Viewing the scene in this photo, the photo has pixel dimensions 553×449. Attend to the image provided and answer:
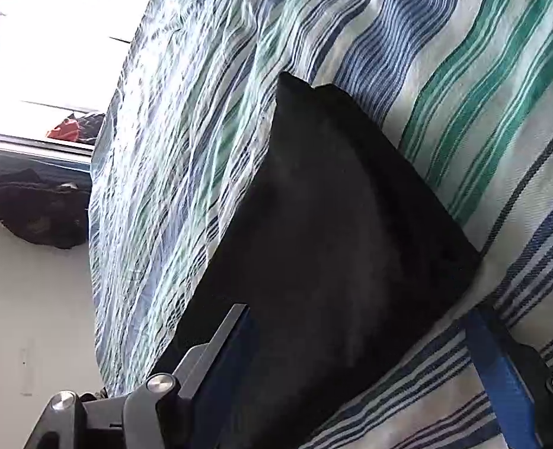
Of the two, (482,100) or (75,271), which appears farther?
(75,271)

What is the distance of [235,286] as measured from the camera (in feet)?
0.81

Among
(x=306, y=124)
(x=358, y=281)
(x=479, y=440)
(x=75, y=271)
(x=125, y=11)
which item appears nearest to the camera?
(x=479, y=440)

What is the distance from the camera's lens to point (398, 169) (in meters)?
0.14

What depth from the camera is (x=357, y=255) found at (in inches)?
5.75

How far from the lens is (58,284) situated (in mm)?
2481

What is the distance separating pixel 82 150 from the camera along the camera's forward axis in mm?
2998

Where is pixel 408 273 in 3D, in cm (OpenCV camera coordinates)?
(4.6, 1.8, 12.1)

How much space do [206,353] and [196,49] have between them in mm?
573

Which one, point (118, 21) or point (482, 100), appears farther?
point (118, 21)

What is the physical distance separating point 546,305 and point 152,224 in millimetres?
585

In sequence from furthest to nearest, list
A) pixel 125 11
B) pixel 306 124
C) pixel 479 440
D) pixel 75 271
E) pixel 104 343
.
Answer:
pixel 75 271 > pixel 125 11 > pixel 104 343 > pixel 306 124 > pixel 479 440

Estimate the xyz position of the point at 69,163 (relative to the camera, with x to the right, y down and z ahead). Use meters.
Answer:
(-1.871, -0.507, 2.839)

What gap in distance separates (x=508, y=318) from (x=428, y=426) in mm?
58

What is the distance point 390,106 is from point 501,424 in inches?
5.37

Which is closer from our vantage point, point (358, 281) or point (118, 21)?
point (358, 281)

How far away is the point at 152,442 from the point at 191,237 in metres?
0.34

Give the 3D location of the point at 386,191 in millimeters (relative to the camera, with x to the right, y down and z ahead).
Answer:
(42, -13, 135)

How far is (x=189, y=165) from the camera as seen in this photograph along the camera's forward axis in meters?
0.47

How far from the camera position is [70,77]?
2830mm

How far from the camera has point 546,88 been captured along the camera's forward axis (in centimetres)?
8.4

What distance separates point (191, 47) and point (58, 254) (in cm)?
269.8

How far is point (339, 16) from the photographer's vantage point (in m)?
0.19
